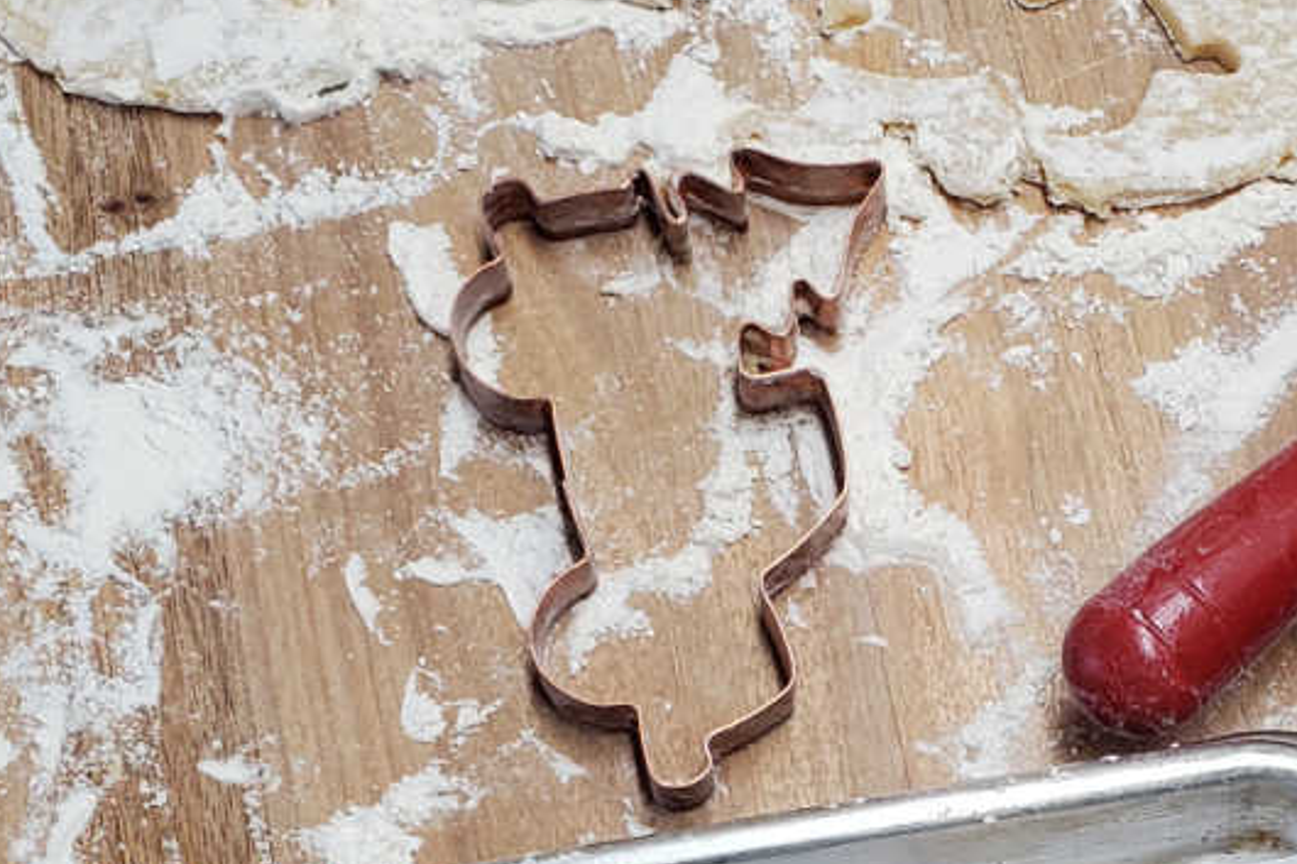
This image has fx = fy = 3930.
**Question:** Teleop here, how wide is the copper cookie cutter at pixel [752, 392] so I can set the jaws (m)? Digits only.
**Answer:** 0.076

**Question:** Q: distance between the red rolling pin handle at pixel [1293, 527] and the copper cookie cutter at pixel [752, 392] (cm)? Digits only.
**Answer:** 11.5

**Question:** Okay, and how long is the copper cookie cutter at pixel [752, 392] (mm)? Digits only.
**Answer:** 124

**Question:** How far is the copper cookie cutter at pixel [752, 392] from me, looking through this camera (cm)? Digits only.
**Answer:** 77.1

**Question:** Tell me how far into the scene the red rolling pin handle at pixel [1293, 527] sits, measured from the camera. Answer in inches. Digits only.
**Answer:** 28.6

